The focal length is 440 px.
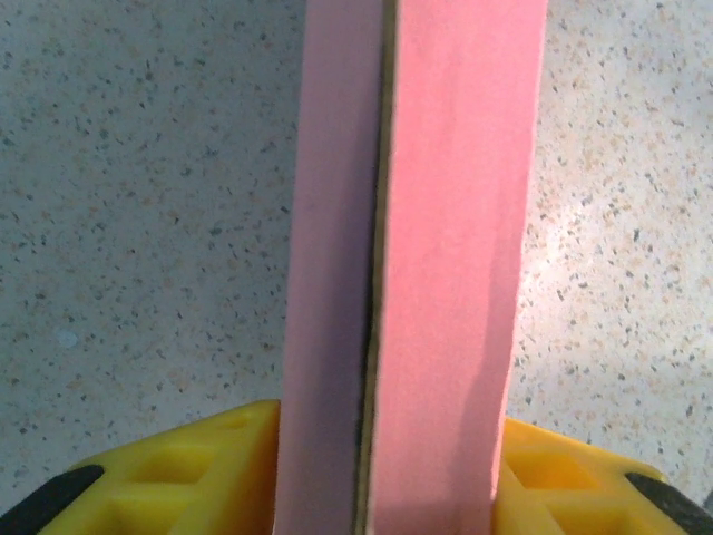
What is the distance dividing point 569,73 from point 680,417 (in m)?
0.165

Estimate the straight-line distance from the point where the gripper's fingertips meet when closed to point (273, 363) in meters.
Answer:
0.094

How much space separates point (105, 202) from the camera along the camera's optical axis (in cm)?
17.2

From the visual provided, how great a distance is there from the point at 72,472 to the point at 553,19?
0.226 m

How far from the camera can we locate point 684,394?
19.9 cm

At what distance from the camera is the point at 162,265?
0.175m

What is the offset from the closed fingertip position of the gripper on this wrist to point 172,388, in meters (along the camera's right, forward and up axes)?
(-0.077, 0.083, -0.015)

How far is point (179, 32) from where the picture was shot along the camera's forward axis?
173mm

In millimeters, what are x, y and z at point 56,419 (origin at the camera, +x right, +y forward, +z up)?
(-120, 172, -61)

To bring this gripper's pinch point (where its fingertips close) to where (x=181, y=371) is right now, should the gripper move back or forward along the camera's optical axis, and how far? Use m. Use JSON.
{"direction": "forward", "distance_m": 0.083}

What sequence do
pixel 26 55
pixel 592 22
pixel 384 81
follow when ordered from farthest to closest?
1. pixel 592 22
2. pixel 26 55
3. pixel 384 81

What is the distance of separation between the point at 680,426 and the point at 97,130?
0.285 m

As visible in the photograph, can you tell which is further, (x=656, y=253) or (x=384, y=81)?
(x=656, y=253)

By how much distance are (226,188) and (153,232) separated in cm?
3.4

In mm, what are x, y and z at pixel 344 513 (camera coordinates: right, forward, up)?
(-2, 61, -35)

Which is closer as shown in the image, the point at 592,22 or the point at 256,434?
the point at 256,434

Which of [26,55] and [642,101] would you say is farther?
[642,101]

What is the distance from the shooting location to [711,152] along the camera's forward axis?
0.197 meters

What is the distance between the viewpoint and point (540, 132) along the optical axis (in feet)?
0.620

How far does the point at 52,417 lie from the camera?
0.564 ft

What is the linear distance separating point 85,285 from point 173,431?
0.412 ft

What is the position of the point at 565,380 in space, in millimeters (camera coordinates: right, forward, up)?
(94, 193, -51)

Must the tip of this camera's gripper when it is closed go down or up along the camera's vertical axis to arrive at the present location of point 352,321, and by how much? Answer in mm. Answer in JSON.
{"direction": "up", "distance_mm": 27}

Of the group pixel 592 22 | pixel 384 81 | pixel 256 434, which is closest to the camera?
pixel 384 81

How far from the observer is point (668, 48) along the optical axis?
0.194 metres

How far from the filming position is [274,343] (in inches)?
7.08

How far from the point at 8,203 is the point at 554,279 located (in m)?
0.227
